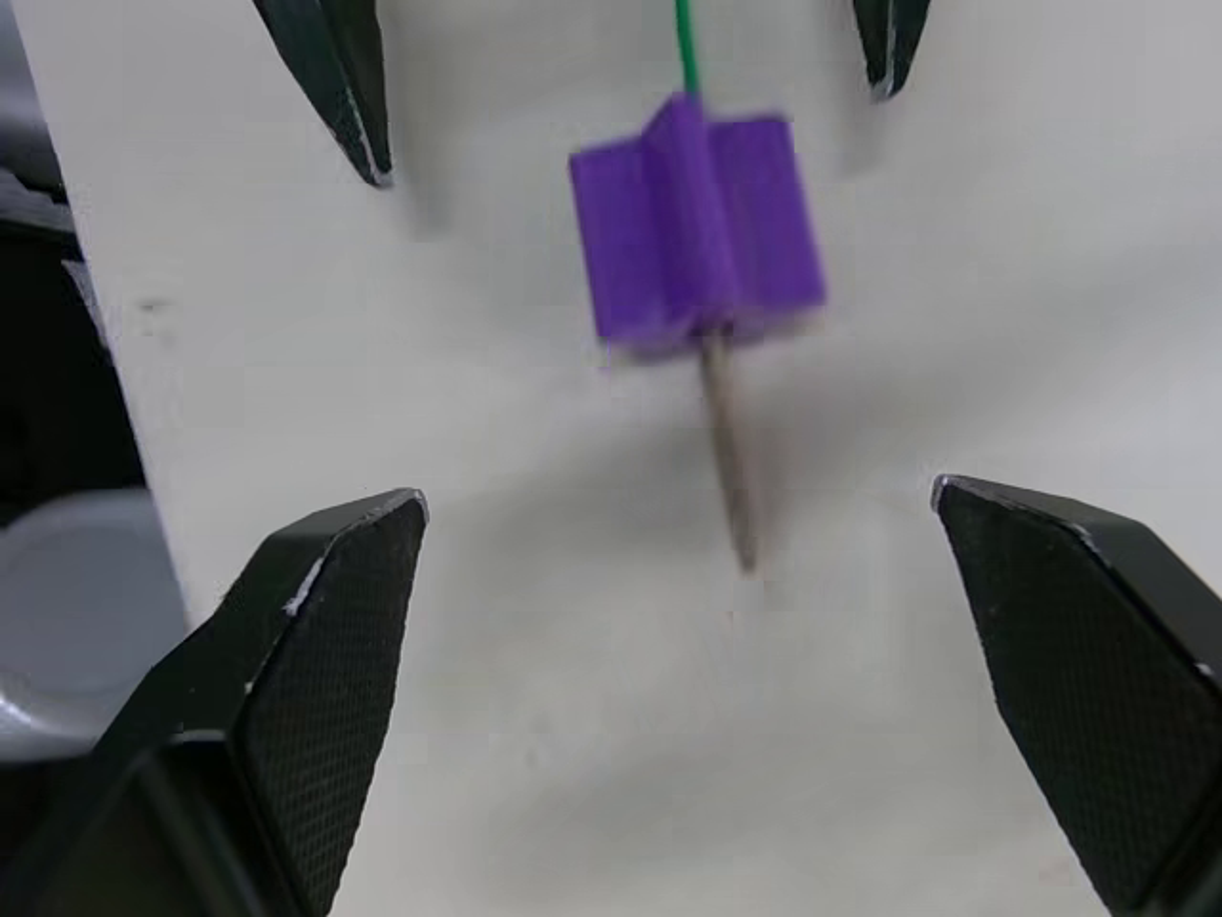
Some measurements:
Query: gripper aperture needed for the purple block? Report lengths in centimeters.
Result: 3.4 cm.
